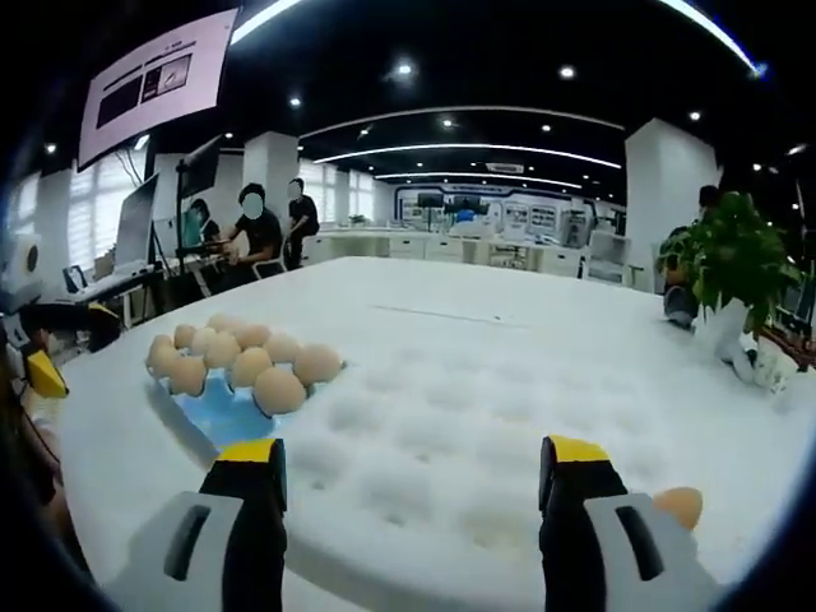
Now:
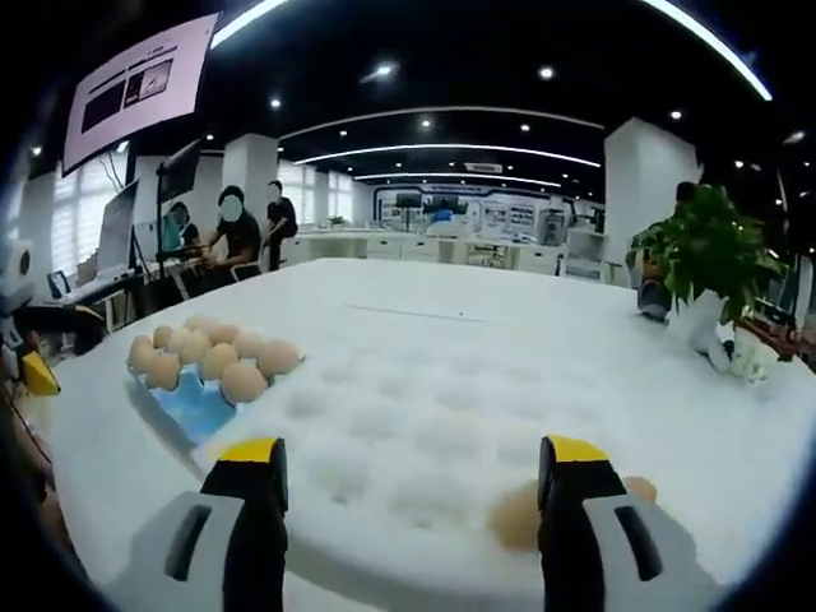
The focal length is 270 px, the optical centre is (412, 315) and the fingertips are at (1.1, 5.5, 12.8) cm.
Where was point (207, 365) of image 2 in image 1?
[237, 371]
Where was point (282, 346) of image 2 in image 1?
[320, 350]
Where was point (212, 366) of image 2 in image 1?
[243, 372]
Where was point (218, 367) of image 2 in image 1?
[251, 374]
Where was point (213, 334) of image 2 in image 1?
[242, 337]
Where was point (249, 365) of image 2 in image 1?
[284, 371]
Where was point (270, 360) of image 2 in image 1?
[308, 365]
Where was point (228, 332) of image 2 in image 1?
[259, 334]
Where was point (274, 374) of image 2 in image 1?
[313, 381]
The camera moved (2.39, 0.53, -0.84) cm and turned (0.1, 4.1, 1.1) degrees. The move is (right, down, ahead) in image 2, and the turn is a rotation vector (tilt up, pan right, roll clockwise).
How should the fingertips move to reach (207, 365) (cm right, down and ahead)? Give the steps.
Same point in image 1: (237, 371)
Lens distortion: too large to triangulate
Depth: about 19.3 cm
Right of the camera: about -19.0 cm
Down from the camera: about 4.6 cm
From the fingertips = (right, down, depth) - fingertips = (-19.0, 4.6, 19.3) - (1.1, 5.5, 12.8) = (-20.1, -0.9, 6.5) cm
Between the fingers? no
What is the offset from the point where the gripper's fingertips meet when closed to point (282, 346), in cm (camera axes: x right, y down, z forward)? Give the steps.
Same point in image 1: (320, 350)
Lens distortion: too large to triangulate
Depth: about 22.7 cm
Right of the camera: about -12.0 cm
Down from the camera: about 2.8 cm
From the fingertips = (right, down, depth) - fingertips = (-12.0, 2.8, 22.7) - (1.1, 5.5, 12.8) = (-13.1, -2.7, 9.9) cm
Between the fingers? no
